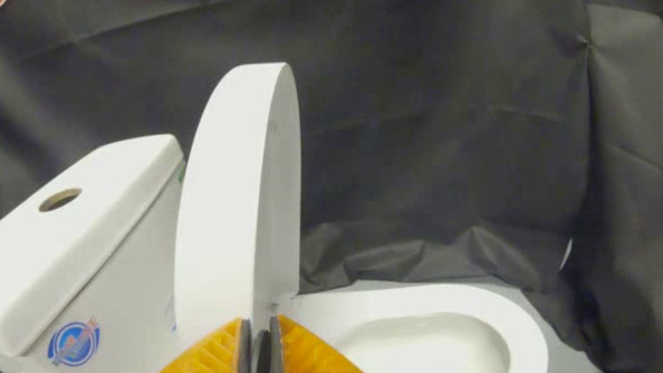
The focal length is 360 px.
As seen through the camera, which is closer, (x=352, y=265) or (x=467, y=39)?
(x=467, y=39)

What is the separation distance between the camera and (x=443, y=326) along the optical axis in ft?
1.738

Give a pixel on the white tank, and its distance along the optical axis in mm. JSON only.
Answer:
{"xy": [57, 246], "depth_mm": 203}

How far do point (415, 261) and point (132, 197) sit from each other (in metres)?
1.057

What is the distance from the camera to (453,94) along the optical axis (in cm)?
90.1

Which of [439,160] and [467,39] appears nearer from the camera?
[467,39]

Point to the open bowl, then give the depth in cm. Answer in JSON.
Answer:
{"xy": [443, 357], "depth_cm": 52.2}

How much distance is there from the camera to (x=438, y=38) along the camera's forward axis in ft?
2.651

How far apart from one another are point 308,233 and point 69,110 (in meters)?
0.841

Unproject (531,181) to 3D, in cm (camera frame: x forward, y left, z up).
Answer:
(95.5, -60.8, 1.4)

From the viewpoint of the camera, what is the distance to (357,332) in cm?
49.8

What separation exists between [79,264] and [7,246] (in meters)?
0.079

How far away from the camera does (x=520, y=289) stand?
3.323 feet

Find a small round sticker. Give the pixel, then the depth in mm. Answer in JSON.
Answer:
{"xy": [75, 343], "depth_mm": 191}

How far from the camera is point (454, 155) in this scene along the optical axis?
1.008 metres

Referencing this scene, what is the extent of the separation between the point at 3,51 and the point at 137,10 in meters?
0.459

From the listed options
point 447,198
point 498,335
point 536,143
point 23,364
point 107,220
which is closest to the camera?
point 23,364

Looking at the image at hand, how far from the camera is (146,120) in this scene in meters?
0.833

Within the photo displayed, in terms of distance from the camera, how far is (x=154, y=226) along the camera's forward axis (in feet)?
1.124

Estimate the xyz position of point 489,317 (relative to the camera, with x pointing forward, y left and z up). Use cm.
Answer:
(50.0, -26.3, -23.6)

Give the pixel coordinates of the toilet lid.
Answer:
(239, 201)
